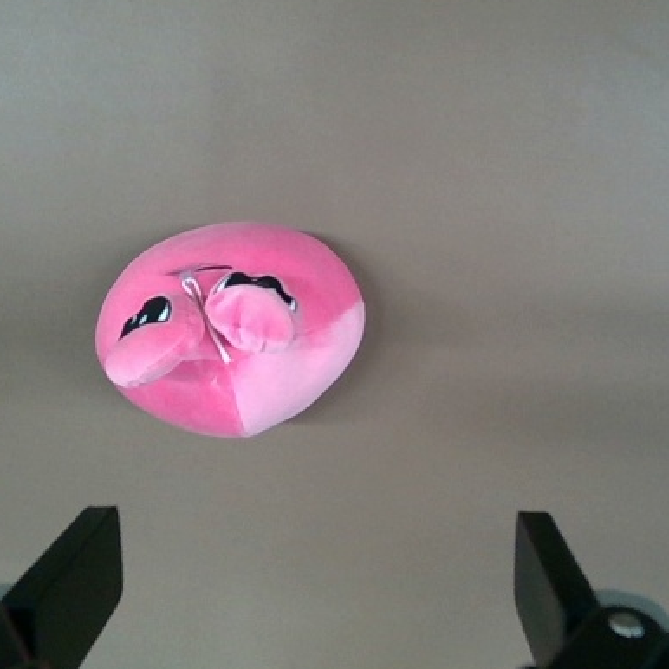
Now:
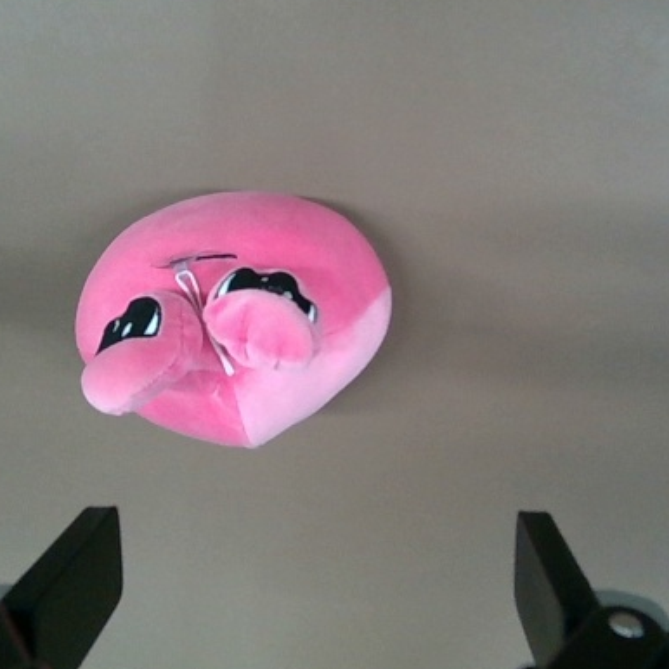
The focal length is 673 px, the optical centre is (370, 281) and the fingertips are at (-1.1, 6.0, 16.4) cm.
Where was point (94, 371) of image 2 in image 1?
[116, 352]
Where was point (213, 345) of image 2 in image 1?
[213, 336]
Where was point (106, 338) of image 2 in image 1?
[125, 330]
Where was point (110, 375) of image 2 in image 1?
[129, 351]
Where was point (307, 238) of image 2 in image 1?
[291, 255]
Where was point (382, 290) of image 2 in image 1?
[355, 301]
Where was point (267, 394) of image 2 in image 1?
[259, 381]
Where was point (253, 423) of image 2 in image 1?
[247, 409]
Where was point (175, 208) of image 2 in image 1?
[182, 235]
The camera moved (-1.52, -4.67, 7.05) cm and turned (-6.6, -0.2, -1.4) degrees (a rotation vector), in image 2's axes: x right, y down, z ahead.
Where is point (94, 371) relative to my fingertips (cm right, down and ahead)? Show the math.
Same point in image 1: (116, 352)
Lens distortion: small
Corrected for the turn = (116, 352) rotated by (6.6, 0.2, 1.4) degrees = (119, 268)
Disparity in y = 268 − 371 = -103 px
Pixels from centre = 268 − 281 = -13 px
Depth = (focal length × move down − pixels from centre × move ahead) / disparity = (673 × (-4.67) − (-13) × 7.05) / (-103) = (-3142.91 − (-91.65)) / (-103) = -3051.26 / (-103) = 29.6 cm
Right of the camera = (x − centre x) × depth / focal length = (94 − 370) × 29.6 / 673 = -12.1 cm
Down from the camera = (y − centre y) × depth / focal length = (371 − 281) × 29.6 / 673 = 4.0 cm
From the fingertips = (right, down, depth) − fingertips = (-12.1, 4.0, 29.6) − (-1.1, 6.0, 16.4) = (-11.0, -2.0, 13.2) cm
Between the fingers? no
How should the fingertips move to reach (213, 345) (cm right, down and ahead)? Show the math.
Same point in image 1: (213, 336)
Lens distortion: small
Corrected for the turn = (213, 336) rotated by (6.6, 0.2, 1.4) degrees = (216, 255)
Disparity in y = 255 − 345 = -90 px
Pixels from centre = 255 − 281 = -26 px
Depth = (focal length × move down − pixels from centre × move ahead) / disparity = (673 × (-4.67) − (-26) × 7.05) / (-90) = (-3142.91 − (-183.3)) / (-90) = -2959.61 / (-90) = 32.9 cm
Right of the camera = (x − centre x) × depth / focal length = (213 − 370) × 32.9 / 673 = -7.7 cm
Down from the camera = (y − centre y) × depth / focal length = (345 − 281) × 32.9 / 673 = 3.1 cm
From the fingertips = (right, down, depth) − fingertips = (-7.7, 3.1, 32.9) − (-1.1, 6.0, 16.4) = (-6.6, -2.9, 16.5) cm
Between the fingers? no
